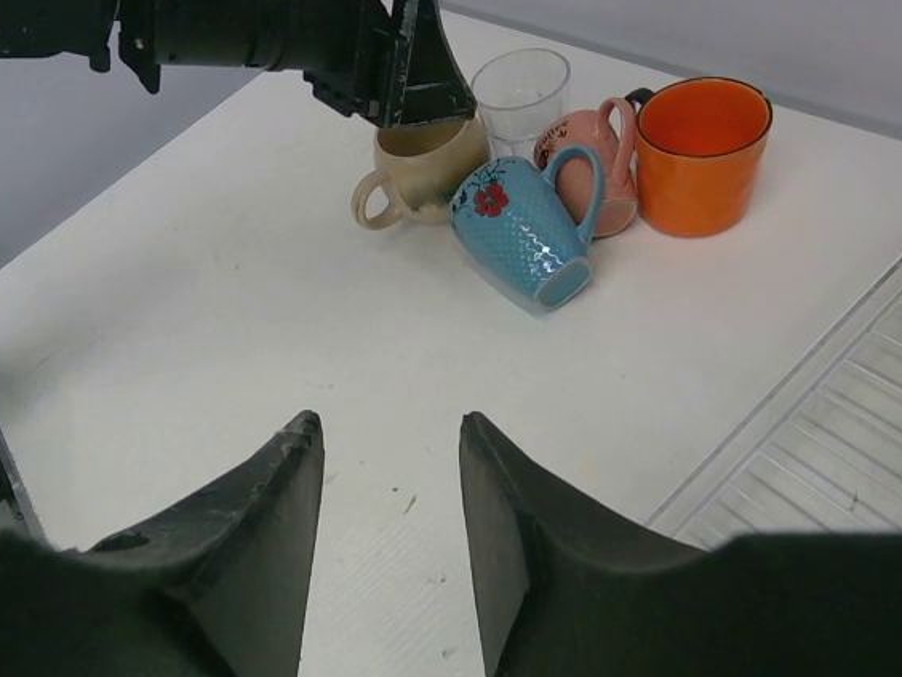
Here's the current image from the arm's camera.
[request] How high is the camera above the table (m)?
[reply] 0.398 m
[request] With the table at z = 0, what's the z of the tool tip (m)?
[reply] 0.272 m
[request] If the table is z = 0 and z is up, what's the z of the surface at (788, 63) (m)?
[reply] 0.018 m
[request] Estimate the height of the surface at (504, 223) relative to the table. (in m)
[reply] 0.070 m
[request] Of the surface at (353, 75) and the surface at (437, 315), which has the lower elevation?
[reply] the surface at (437, 315)
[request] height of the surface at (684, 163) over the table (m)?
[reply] 0.080 m
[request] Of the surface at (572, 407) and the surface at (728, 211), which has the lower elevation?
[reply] the surface at (572, 407)
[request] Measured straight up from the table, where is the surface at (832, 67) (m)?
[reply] 0.023 m
